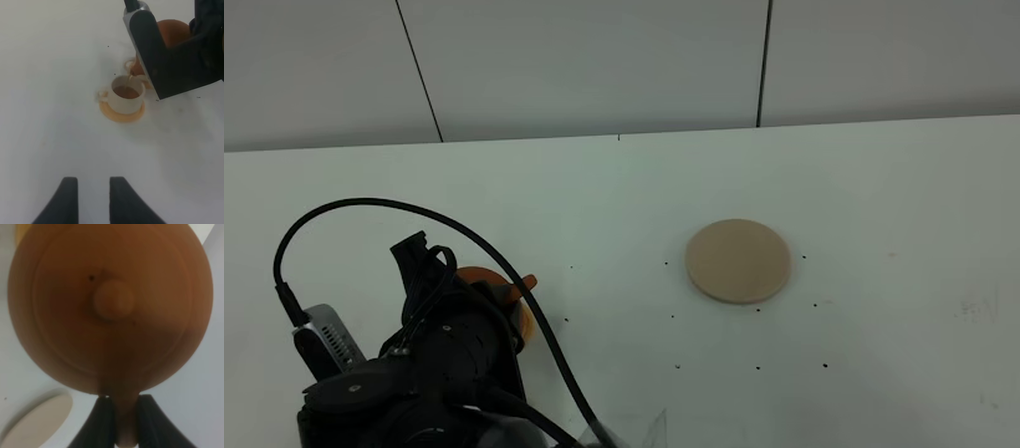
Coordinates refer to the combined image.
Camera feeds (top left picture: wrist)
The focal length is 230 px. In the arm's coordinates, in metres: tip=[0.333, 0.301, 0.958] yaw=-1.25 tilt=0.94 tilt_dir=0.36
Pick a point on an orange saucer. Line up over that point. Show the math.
Orange saucer: pixel (122, 116)
Spot straight below the gripper: (94, 220)
Gap right in the image ≈ 0.042 m
Gap up in the image ≈ 0.132 m
Image right, in the arm's axes = (cos(yaw), sin(yaw)) = (cos(-1.25), sin(-1.25)) = (0.315, -0.949)
Image up, in the arm's axes = (-sin(yaw), cos(yaw)) = (0.949, 0.315)
Move = gap right × image right + gap up × image up = 0.042 × (0.315, -0.949) + 0.132 × (0.949, 0.315) = (0.138, 0.002) m
Goal = tip + move = (0.333, 0.301) + (0.138, 0.002) = (0.471, 0.303) m
Distance to move = √(0.138² + 0.002²) = 0.138 m
Lined up before moving (within 0.02 m)? 0.138 ≥ 0.02, so no
